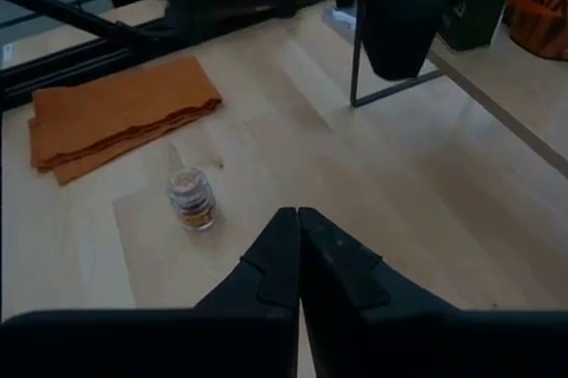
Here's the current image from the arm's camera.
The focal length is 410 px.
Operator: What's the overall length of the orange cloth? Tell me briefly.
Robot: Roughly 237 mm.
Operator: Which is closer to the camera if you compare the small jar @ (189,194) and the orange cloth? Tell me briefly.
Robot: Closer: the small jar
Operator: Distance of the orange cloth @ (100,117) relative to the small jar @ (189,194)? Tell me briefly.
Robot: approx 214 mm
